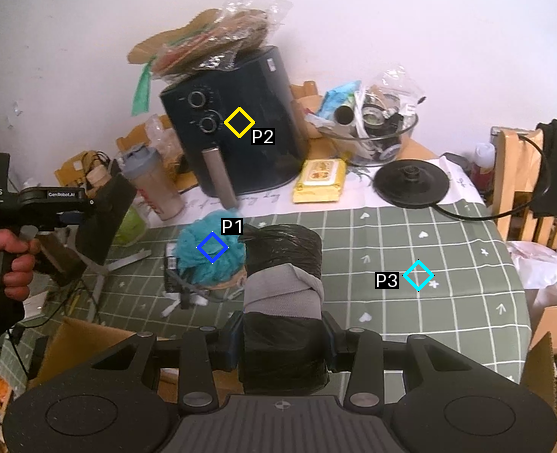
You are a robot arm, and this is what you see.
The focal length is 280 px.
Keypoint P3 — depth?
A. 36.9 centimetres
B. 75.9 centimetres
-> A. 36.9 centimetres
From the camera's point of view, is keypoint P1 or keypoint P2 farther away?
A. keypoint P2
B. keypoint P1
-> A. keypoint P2
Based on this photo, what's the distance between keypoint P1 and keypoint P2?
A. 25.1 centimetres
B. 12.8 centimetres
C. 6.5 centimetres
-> A. 25.1 centimetres
